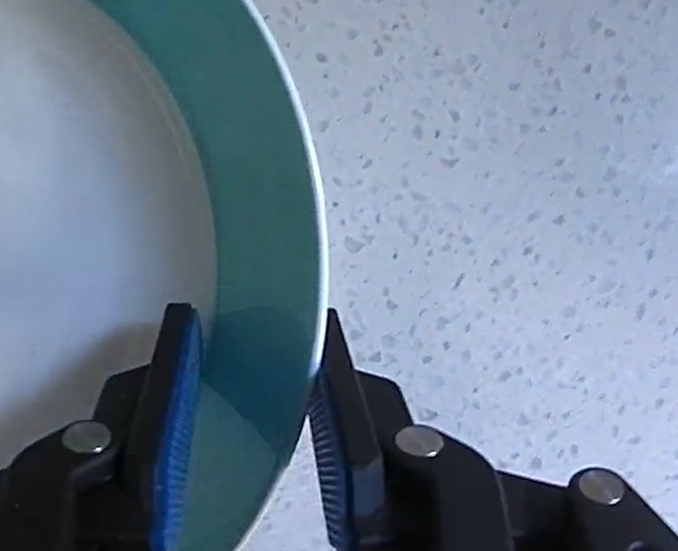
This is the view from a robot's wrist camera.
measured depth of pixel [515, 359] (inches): 7.7
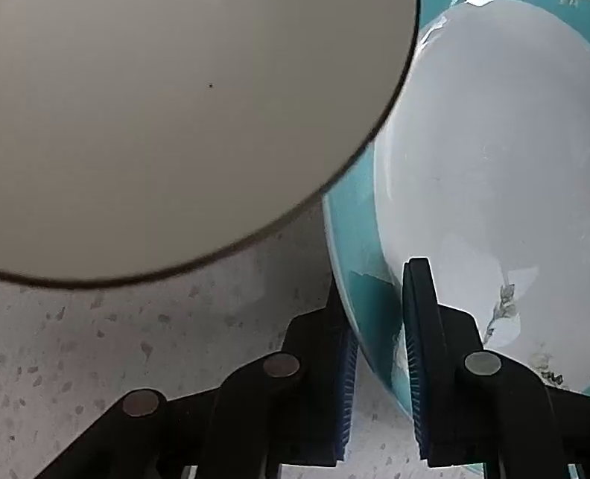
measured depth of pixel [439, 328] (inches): 3.4
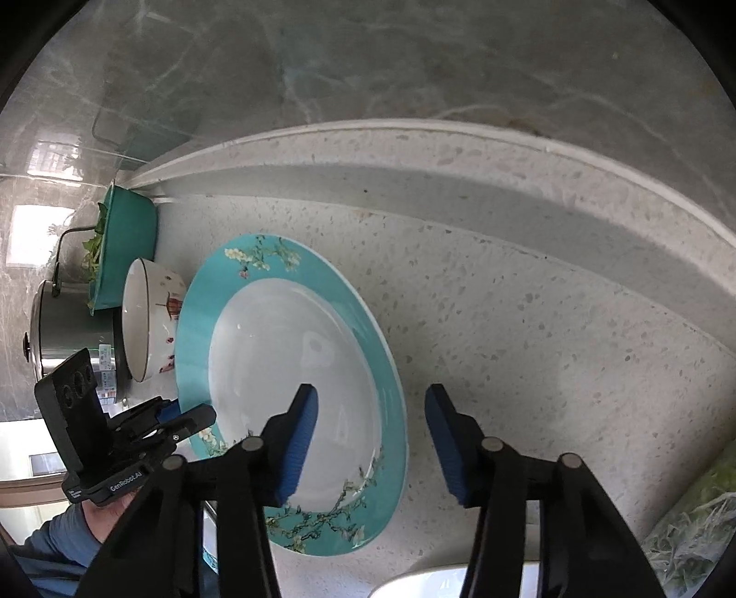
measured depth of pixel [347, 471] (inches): 5.7
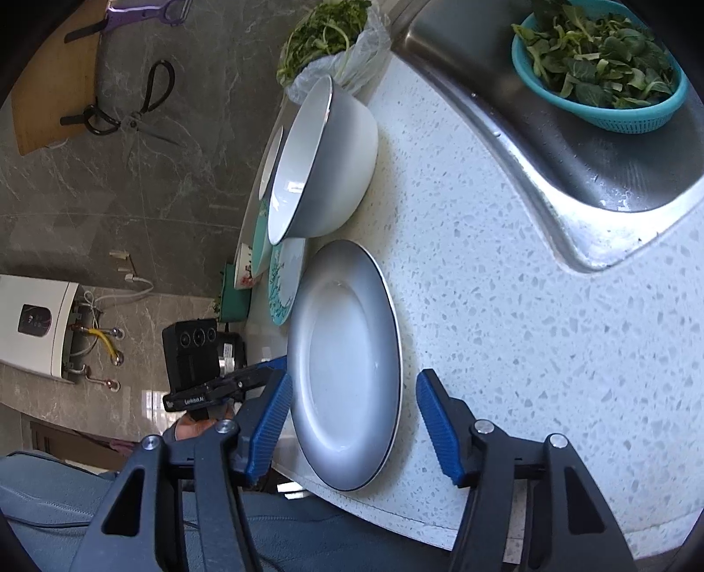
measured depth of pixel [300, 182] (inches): 10.2
